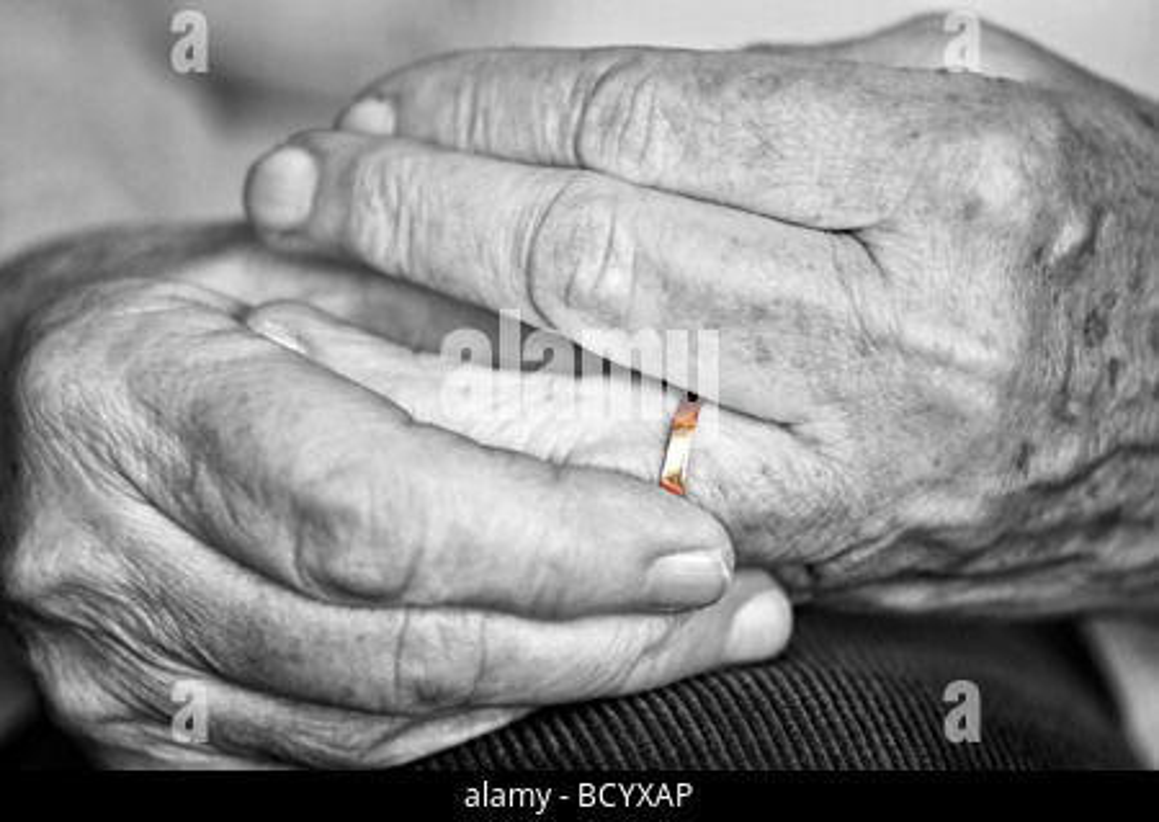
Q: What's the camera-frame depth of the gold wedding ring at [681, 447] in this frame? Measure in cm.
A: Roughly 26.9 centimetres.
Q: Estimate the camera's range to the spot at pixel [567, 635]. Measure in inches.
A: 10.1 inches.
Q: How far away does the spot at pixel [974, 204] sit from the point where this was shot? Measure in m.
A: 0.259 metres.
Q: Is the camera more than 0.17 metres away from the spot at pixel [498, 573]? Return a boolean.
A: True
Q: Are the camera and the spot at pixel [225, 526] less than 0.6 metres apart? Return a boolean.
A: True
